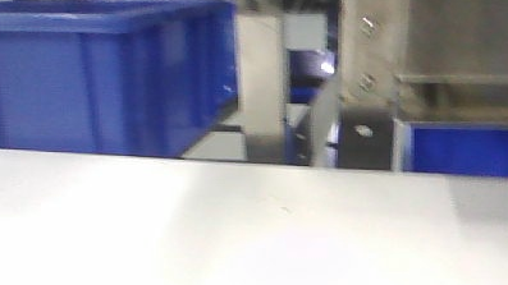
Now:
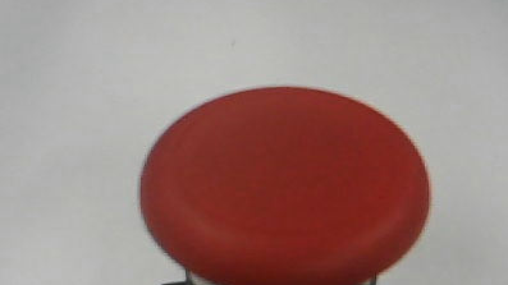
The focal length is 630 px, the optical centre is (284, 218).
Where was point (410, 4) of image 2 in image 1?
[343, 241]
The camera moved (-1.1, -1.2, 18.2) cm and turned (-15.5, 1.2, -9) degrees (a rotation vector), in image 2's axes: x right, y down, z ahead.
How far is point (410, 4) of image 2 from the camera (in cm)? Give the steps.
In image 1: (343, 241)
Lens distortion: small
Without the rotation = (343, 241) rotated by (15.5, -1.2, 9) degrees = (340, 77)
Shift in y = 77 - 4 = 73 px
Pixels from centre = 77 - 218 = -141 px
Depth = (focal length * move down - pixels from centre * move ahead) / shift = (630 * (-1.2) - (-141) * 18.2) / 73 = (-756 - (-2566.2)) / 73 = 1810.2 / 73 = 24.8 cm
